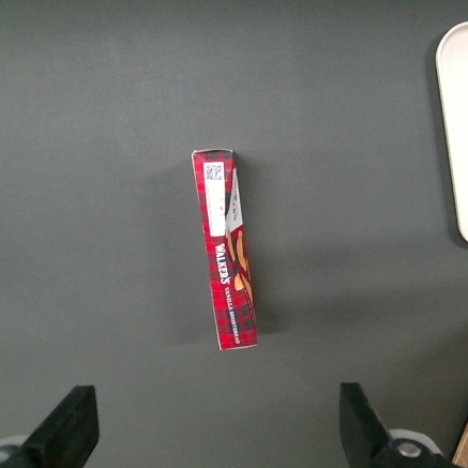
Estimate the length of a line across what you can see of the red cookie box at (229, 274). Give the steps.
Physical span: about 20.7 cm
Opposite edges: (212, 150), (240, 347)
Apparent span = sqrt((240 - 212)^2 + (347 - 150)^2) = 199 px
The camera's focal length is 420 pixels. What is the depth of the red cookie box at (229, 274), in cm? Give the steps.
Depth = focal length * physical span / apparent span = 420 * 20.7 / 199 = 43.7 cm
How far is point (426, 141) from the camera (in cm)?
50.1
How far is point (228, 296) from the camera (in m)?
0.43
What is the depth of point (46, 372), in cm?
56.3
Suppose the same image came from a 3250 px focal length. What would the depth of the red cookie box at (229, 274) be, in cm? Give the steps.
Depth = focal length * physical span / apparent span = 3250 * 20.7 / 199 = 338.1 cm
